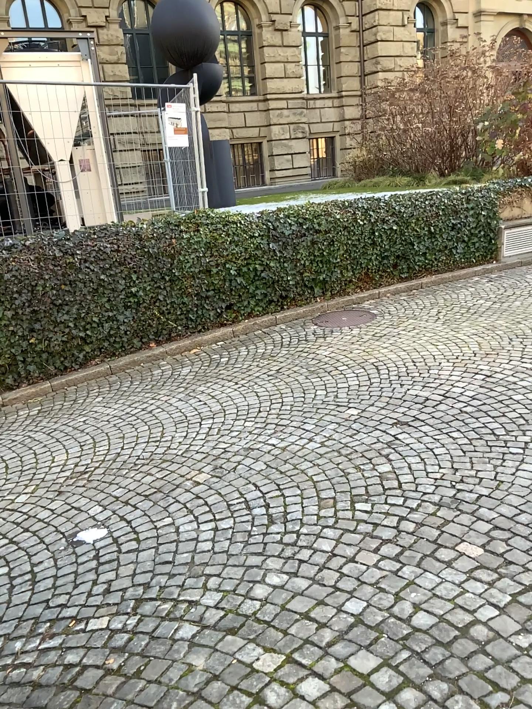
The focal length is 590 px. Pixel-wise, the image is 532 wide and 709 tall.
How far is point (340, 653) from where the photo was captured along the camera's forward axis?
2086 millimetres

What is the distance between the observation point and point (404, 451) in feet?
12.1

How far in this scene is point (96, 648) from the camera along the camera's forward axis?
7.62ft

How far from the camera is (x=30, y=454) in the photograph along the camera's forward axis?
4539mm

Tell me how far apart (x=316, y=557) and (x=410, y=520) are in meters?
0.53

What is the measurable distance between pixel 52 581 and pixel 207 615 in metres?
0.93

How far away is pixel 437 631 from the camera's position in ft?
7.04

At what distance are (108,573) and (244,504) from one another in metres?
0.83

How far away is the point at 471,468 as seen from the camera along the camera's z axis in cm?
337

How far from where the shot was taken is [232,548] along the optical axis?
289 cm

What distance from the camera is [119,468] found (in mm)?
4078

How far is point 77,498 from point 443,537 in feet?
7.37

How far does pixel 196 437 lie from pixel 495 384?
2.34m

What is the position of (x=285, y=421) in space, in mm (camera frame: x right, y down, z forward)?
(156, 562, 4449)

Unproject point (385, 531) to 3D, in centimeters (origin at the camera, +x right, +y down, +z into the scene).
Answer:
(58, 89, 283)

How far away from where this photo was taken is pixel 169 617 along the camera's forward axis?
7.97 ft

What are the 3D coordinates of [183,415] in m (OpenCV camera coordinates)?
(-0.68, 0.57, 4.86)

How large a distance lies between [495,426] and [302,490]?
144cm
